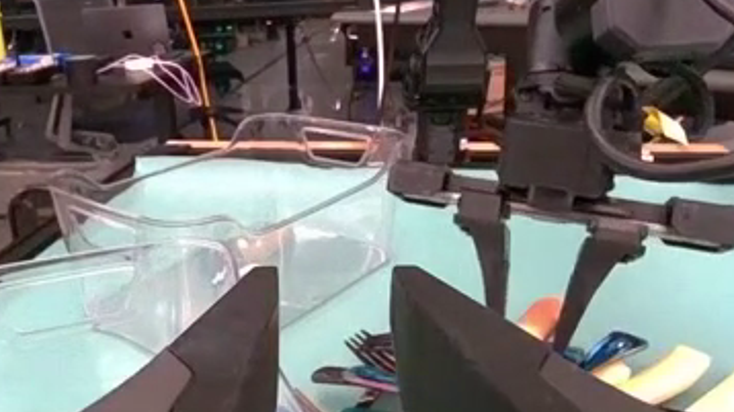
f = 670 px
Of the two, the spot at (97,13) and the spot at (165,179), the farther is the spot at (97,13).
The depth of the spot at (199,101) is 2.38 m.
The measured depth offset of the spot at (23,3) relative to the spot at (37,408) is 2.93 m.
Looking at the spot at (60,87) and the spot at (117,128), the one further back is the spot at (117,128).
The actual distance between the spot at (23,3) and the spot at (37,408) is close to 3.59 m.
